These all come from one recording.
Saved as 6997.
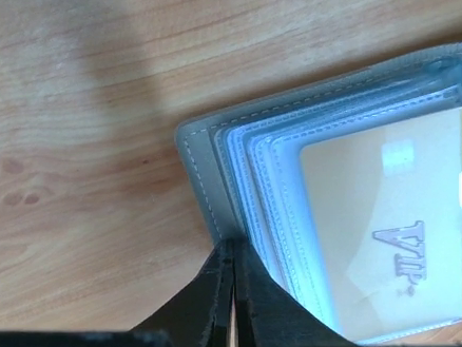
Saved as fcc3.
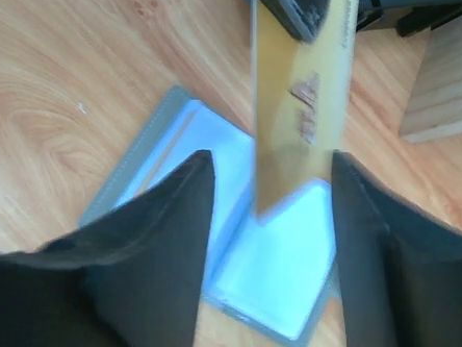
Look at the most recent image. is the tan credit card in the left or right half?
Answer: right
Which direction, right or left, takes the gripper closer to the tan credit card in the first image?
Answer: right
